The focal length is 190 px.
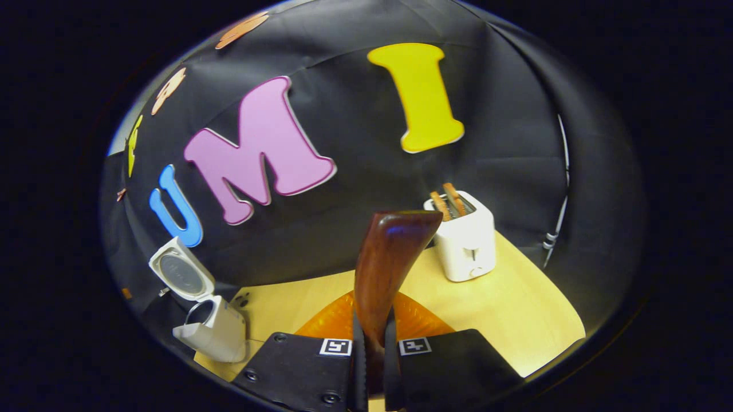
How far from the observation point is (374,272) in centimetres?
7.9

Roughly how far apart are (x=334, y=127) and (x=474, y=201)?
37.2cm

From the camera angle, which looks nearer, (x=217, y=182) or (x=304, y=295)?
(x=217, y=182)

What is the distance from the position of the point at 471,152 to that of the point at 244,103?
571 millimetres

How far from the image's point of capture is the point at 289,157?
0.375 meters

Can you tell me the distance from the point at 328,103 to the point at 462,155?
0.353 m

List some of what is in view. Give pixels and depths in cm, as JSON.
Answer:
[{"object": "wooden spoon", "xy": [386, 264], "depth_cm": 7.8}, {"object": "toaster", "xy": [464, 237], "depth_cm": 31.6}]

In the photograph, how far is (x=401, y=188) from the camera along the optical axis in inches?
18.06

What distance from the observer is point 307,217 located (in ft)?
1.557

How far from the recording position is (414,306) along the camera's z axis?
10.5cm

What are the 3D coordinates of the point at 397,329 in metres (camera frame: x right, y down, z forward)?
(0.016, 0.074, 0.080)

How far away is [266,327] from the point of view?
43.4 cm

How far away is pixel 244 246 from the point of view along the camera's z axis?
498mm

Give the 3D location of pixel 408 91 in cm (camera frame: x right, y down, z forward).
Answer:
(8.5, -28.8, 30.7)

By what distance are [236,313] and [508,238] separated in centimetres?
96.6

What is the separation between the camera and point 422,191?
470 millimetres

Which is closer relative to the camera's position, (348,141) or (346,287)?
(348,141)

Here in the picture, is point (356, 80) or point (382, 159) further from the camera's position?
point (382, 159)
